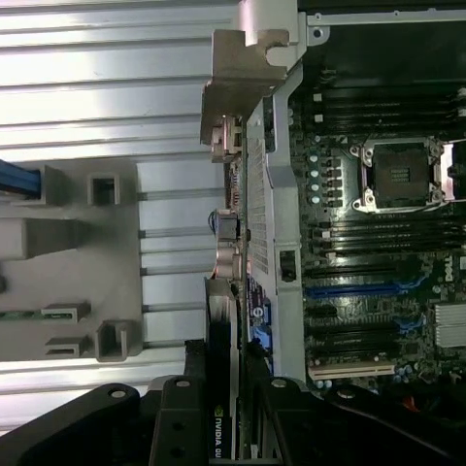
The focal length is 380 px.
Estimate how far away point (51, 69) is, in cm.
39.7
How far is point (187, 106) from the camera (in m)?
0.401
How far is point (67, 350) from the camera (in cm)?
38.4
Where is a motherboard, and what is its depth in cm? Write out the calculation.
Location: (405, 170)
Edge pixels: (403, 87), (403, 382)
Span in pixels = 382 - 87 = 295 px
True span ≈ 30.3 cm
Distance from the camera = focal length × true span / span in pixels = 380 × 30.3 / 295 = 39.0 cm
